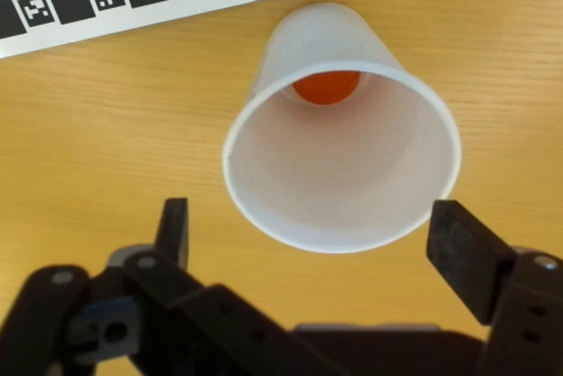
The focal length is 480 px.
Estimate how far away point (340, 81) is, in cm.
27.2
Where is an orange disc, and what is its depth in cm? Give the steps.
Pixel: (327, 88)
Endpoints: (296, 92), (358, 85)
Size in the image = sqrt((358 - 296)^2 + (92 - 85)^2) = 62 px
Real size: about 3.5 cm
Depth = focal length * real size / size in the image = 480 * 3.5 / 62 = 27.1 cm
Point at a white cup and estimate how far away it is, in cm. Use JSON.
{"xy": [342, 165], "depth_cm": 23.5}
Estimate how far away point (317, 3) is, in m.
0.253
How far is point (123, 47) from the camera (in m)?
0.281
